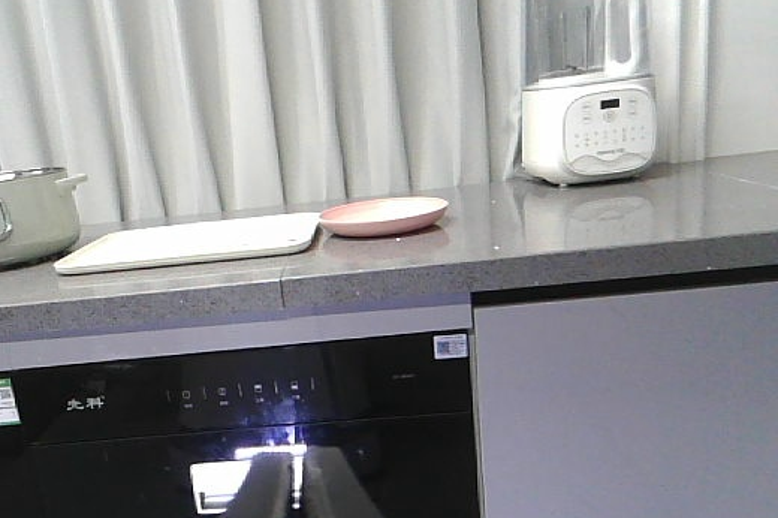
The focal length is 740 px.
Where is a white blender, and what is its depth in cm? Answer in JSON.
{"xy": [590, 83], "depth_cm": 121.7}
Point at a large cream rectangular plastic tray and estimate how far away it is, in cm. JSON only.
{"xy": [264, 243], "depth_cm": 109.8}
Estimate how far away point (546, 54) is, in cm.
135.3
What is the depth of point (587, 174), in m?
1.25
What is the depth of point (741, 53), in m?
1.36
